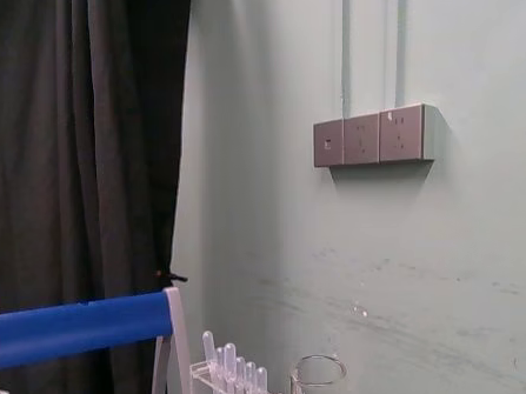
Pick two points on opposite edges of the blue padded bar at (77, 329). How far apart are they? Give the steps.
True size ≈ 6.9 cm
Opposite edges: (74, 304), (81, 351)
Size in pixels = sqrt((81 - 74)^2 + (351 - 304)^2) = 48 px
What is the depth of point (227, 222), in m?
1.314
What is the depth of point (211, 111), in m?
1.329
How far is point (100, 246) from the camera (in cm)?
107.8
